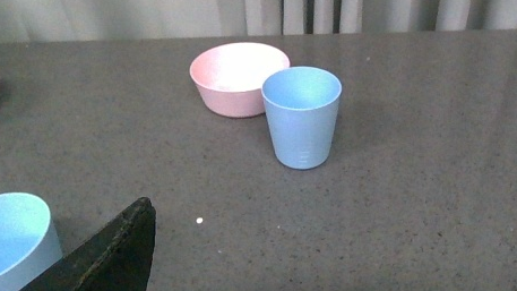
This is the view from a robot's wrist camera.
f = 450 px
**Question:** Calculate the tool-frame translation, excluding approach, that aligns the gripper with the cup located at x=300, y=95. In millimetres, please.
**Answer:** left 11 and down 154

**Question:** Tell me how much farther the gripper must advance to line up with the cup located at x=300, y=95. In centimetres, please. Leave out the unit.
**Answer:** 33.6

